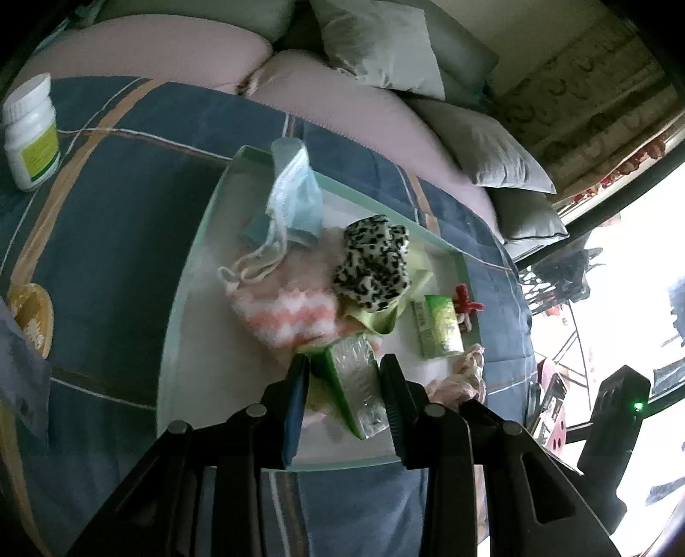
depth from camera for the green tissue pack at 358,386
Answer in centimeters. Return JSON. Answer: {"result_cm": 10.6}
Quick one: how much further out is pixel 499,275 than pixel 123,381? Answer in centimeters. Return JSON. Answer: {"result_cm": 31.0}
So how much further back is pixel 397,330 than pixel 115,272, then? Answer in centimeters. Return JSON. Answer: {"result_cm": 11.4}
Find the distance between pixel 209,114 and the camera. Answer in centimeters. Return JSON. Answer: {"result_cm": 21.7}
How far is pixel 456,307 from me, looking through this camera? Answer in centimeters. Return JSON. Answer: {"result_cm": 28.1}
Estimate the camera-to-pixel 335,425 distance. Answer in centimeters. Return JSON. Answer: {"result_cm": 17.4}
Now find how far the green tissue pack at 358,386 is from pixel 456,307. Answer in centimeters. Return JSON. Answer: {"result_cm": 21.6}
